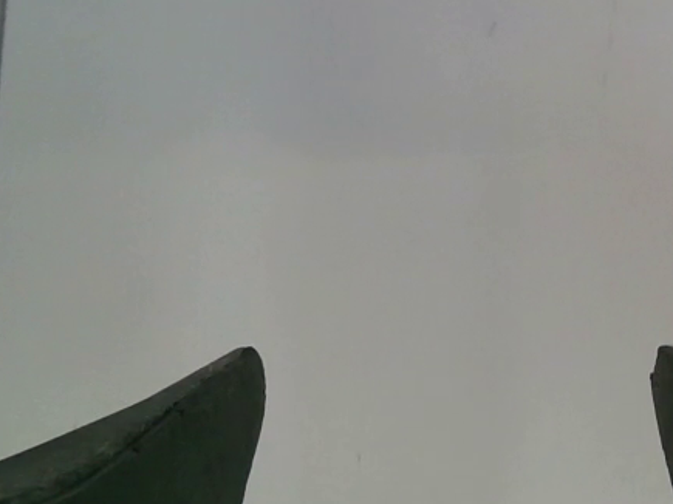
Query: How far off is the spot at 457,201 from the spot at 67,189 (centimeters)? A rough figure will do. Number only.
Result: 19
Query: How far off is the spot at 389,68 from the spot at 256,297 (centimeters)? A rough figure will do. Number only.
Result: 13
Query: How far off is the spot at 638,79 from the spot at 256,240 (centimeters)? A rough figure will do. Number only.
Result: 21
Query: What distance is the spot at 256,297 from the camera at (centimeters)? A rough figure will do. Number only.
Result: 33
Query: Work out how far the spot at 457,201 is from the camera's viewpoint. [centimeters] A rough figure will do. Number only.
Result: 32
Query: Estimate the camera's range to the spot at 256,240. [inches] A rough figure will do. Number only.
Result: 13
